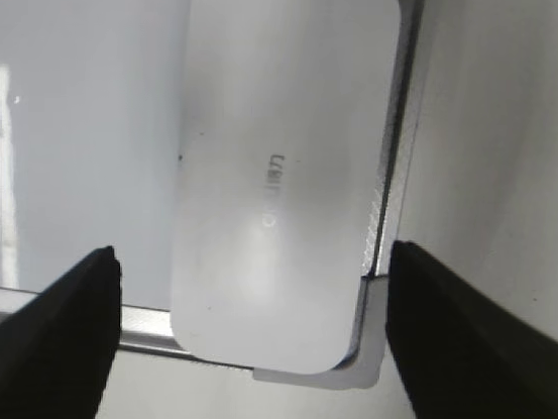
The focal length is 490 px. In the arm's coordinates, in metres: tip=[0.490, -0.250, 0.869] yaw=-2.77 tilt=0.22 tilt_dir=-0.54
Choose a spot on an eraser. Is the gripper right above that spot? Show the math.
Eraser: at (286, 163)
Spot straight below the gripper: (268, 214)
Offset right in the picture ~ 0.006 m
Offset up in the picture ~ 0.017 m
Picture right, in the arm's axes = (cos(yaw), sin(yaw)) = (cos(-2.77), sin(-2.77)) = (-0.932, -0.363)
Picture up, in the arm's axes = (-sin(yaw), cos(yaw)) = (0.363, -0.932)
Move = offset right * picture right + offset up * picture up = 0.006 * (-0.932, -0.363) + 0.017 * (0.363, -0.932) = (0.001, -0.018) m
Goal = tip + move = (0.490, -0.250) + (0.001, -0.018) = (0.491, -0.268) m
Distance to move = sqrt(0.001**2 + (-0.018)**2) = 0.018 m
Lined up (within 0.02 m)? 0.018 < 0.02, so yes
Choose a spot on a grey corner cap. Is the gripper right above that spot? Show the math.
Grey corner cap: at (366, 364)
Spot straight below the gripper: (268, 214)
Offset right in the picture ~ 0.037 m
Offset up in the picture ~ -0.062 m
Picture right, in the arm's axes = (cos(yaw), sin(yaw)) = (cos(-2.77), sin(-2.77)) = (-0.932, -0.363)
Picture up, in the arm's axes = (-sin(yaw), cos(yaw)) = (0.363, -0.932)
Move = offset right * picture right + offset up * picture up = 0.037 * (-0.932, -0.363) + (-0.062) * (0.363, -0.932) = (-0.057, 0.044) m
Goal = tip + move = (0.490, -0.250) + (-0.057, 0.044) = (0.433, -0.206) m
Distance to move = sqrt((-0.057)**2 + 0.044**2) = 0.072 m
Lined up (within 0.02 m)? 0.072 >= 0.02, so no
